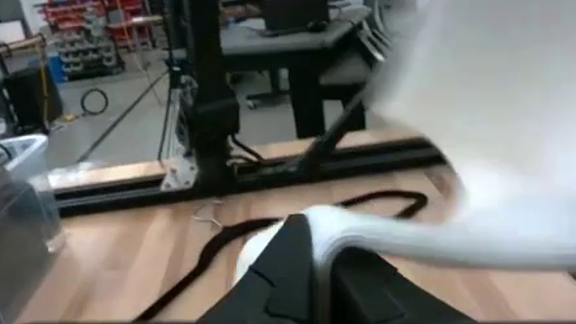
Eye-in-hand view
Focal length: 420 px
Input: How far is the surface at (443, 192) from the surface at (226, 150)?
A) 31.5 cm
B) 55.0 cm
Output: A
Input: Distance, the surface at (235, 192) to the surface at (221, 110)?
A) 38.2 cm
B) 14.0 cm
C) 23.1 cm
Output: B
Input: What is the true 3D distance from the surface at (207, 307) to the surface at (308, 222)?
A) 26.5 cm
B) 37.9 cm
Output: B
Input: Is the surface at (221, 110) less than 40 cm away from where the picture was taken?
A) No
B) Yes
Output: A
Input: Check whether the surface at (387, 281) lies at a greater depth than the surface at (308, 222).
A) Yes
B) No
Output: B
Input: Depth reading at the surface at (235, 192)?
A) 44.8 cm
B) 65.1 cm
Output: B
Input: In this image, which is closer: the surface at (207, 307) or the surface at (226, 150)?
A) the surface at (226, 150)
B) the surface at (207, 307)
Output: B
Input: What's the distance to the surface at (443, 192) from the camera position?
A) 60.1 cm
B) 131.3 cm
C) 286.8 cm
D) 27.5 cm
Output: A
